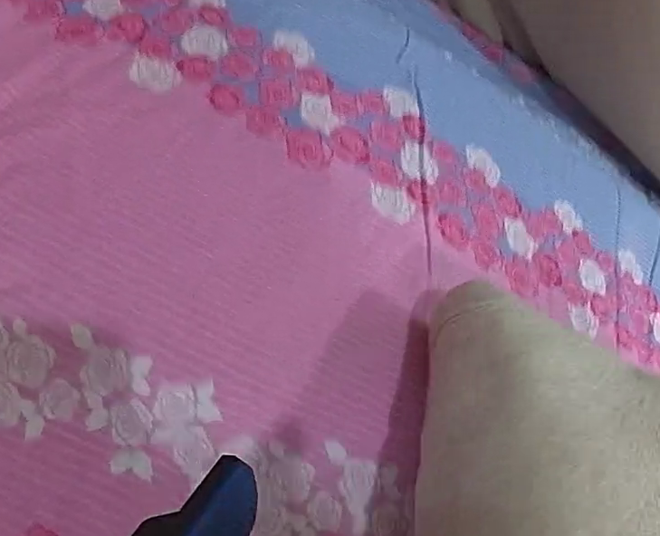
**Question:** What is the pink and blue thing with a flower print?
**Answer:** A patterned fabric cover, likely a bedspread.

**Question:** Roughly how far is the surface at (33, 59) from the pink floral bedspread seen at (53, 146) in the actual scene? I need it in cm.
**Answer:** 7.8

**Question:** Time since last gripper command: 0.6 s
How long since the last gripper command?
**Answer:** The last gripper command was 0.6 seconds ago.

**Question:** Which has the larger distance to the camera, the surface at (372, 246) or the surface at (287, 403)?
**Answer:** surface at (372, 246)

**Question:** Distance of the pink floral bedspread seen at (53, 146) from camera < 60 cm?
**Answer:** Yes

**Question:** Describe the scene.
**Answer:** A pink fabric with red and white roses and a blue border fills most of the view. A plain beige shape rests on it at the lower right, with another beige area at the top right. A dark blue and black tip, probably part of the gripper, pokes in at the bottom.

